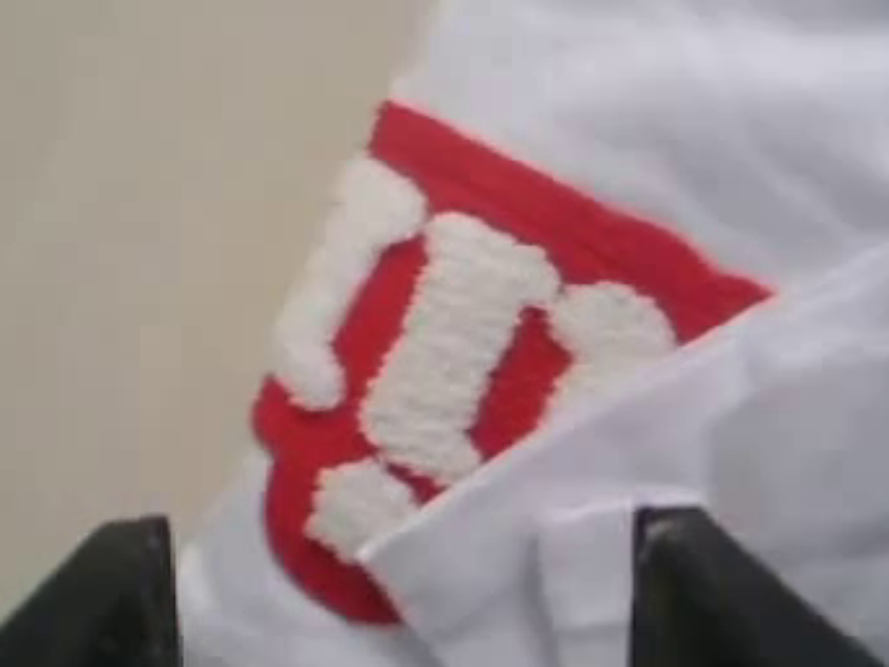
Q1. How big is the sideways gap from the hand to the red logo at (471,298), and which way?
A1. Approximately 1.4 centimetres right.

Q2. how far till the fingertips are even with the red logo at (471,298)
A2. Approx. 10.2 centimetres.

